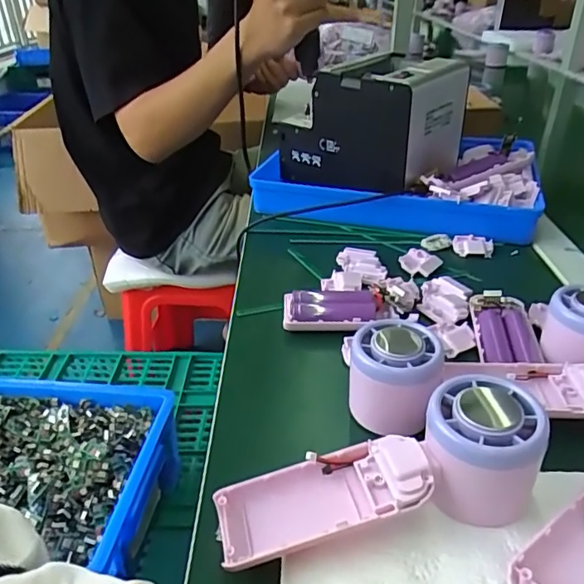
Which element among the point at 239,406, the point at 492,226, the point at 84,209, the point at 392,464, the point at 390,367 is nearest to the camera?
the point at 392,464

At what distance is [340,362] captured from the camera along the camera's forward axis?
16.13 inches

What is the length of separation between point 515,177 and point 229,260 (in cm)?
50.2

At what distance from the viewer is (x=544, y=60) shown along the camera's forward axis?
146.3 centimetres

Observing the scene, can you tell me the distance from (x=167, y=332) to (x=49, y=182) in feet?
1.577

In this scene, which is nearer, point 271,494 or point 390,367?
point 271,494

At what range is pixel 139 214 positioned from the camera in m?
0.924

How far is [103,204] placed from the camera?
0.931 m

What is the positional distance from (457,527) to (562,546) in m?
0.048

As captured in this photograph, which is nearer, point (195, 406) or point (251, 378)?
point (251, 378)

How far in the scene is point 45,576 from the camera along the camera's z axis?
20.9cm

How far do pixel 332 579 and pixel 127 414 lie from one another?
0.483m

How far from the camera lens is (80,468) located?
60.2 centimetres

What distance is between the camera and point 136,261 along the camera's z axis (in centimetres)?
103.8

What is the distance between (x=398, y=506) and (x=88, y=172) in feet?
2.652

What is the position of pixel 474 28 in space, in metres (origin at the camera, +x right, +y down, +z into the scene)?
(0.643, -0.931, 1.892)

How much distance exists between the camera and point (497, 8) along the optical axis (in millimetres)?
1835

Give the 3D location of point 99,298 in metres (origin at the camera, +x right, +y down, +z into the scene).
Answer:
(-0.611, 0.020, 1.696)

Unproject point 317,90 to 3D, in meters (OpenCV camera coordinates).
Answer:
(0.027, -0.214, 0.567)

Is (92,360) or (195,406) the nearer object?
(195,406)

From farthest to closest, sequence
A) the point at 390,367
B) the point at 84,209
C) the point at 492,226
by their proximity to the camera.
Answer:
the point at 84,209, the point at 492,226, the point at 390,367

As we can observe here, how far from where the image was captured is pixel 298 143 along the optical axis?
63.0 cm

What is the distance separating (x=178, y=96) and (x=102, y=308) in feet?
3.587
